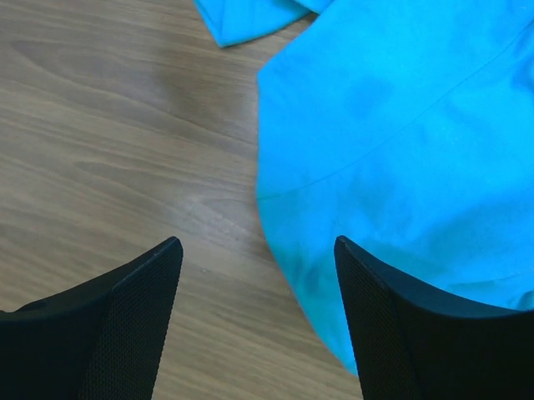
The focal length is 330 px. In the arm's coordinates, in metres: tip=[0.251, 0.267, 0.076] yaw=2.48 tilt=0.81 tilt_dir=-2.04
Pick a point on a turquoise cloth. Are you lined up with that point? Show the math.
Turquoise cloth: at (397, 104)
Spot straight below the gripper: (277, 225)
Gap right in the image ≈ 0.070 m
Gap up in the image ≈ 0.070 m
Image right, in the arm's axes = (cos(yaw), sin(yaw)) = (cos(2.48), sin(2.48)) = (-0.789, 0.614)
Image up, in the arm's axes = (-sin(yaw), cos(yaw)) = (-0.614, -0.789)
Move = gap right × image right + gap up × image up = 0.070 × (-0.789, 0.614) + 0.070 × (-0.614, -0.789) = (-0.098, -0.012) m
Goal = tip + move = (0.251, 0.267) + (-0.098, -0.012) = (0.153, 0.255) m
Distance to move = √((-0.098)² + (-0.012)²) = 0.099 m
Lined up (within 0.02 m)? 0.099 ≥ 0.02, so no
